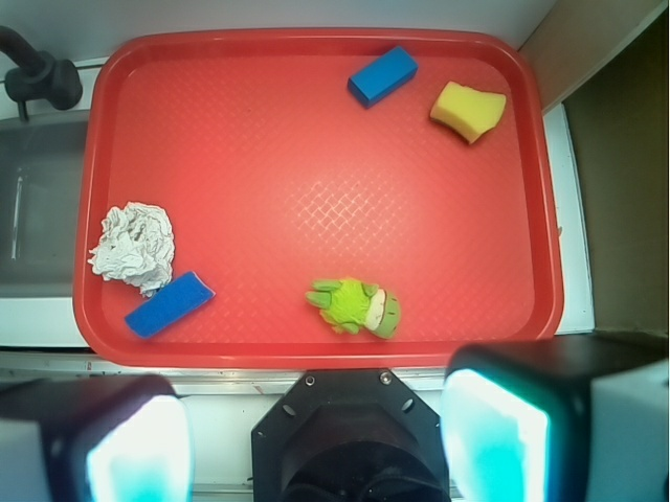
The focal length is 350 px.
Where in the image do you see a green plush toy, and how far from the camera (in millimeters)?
[356, 305], 279 millimeters

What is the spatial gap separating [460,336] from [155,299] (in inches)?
10.38

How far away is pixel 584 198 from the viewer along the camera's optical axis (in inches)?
12.76

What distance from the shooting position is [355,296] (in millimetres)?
280

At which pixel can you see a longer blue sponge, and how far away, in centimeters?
(170, 305), 28.5 centimeters

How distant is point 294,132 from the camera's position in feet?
1.043

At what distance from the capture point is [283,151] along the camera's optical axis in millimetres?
316

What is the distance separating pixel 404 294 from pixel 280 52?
0.846 ft

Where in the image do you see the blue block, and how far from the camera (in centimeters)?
(384, 75), 31.5 centimeters

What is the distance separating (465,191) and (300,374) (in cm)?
22.3

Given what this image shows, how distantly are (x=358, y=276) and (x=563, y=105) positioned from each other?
0.923 feet

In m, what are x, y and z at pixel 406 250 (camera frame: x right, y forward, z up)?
(0.079, 0.309, 0.005)

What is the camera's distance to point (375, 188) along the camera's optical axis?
31.4cm

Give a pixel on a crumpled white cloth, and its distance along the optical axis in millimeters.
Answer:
(133,245), 282 millimeters

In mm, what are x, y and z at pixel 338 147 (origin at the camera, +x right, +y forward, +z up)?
(19, 317, 100)

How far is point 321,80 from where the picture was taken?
32.5 centimetres

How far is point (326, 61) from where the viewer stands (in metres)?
0.328

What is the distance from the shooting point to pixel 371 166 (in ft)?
1.038
